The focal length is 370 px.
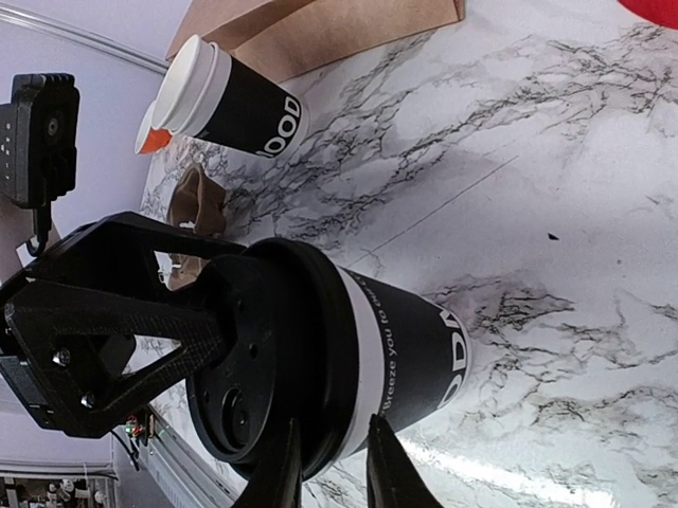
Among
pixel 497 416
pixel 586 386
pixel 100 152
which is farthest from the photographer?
pixel 100 152

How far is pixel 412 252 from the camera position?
0.221m

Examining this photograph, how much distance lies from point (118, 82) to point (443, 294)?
0.918 metres

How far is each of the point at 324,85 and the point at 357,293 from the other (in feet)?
0.889

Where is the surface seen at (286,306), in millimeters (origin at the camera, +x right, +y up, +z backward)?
(-12, -15, -100)

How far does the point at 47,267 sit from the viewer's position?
12.0 cm

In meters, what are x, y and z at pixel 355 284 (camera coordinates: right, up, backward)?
(0.008, -0.010, -0.115)

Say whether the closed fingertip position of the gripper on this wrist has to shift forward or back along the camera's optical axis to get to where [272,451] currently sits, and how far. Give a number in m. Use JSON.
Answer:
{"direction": "back", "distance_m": 0.019}

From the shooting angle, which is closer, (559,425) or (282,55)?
(559,425)

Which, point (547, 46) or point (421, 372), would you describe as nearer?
point (421, 372)

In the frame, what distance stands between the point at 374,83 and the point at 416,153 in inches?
3.41

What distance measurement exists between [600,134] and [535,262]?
0.251ft

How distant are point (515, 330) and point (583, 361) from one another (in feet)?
0.128

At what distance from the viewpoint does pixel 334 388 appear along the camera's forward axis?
9.4 centimetres

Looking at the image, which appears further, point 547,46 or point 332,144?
point 332,144

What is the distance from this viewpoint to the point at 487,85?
0.653 feet

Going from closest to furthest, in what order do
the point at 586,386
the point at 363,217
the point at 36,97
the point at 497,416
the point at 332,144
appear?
the point at 36,97 → the point at 586,386 → the point at 497,416 → the point at 363,217 → the point at 332,144

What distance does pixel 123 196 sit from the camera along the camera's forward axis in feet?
2.504

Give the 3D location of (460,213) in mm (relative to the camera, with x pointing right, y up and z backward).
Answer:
(75, 22, -201)

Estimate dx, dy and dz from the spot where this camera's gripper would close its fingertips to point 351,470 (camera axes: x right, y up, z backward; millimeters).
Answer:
(13, -96, -123)

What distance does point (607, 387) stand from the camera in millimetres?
124

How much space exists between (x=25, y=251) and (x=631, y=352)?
285 millimetres

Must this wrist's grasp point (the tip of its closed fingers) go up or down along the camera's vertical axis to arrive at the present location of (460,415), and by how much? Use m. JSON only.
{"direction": "down", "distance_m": 0.037}

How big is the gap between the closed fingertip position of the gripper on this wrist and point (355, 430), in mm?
7

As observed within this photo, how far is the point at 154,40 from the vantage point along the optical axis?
0.700m

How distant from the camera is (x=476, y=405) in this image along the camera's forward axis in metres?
0.170

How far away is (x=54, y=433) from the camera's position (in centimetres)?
59.9
